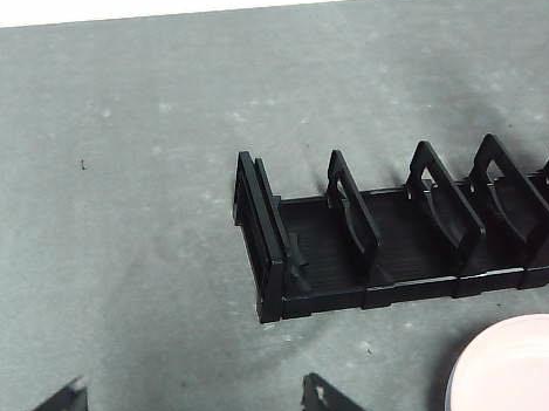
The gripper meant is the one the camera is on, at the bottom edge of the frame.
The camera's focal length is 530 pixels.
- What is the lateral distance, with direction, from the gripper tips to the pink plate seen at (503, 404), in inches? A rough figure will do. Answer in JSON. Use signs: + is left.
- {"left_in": -9}
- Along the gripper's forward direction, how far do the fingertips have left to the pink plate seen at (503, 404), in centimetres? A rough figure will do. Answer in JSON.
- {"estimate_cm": 21}
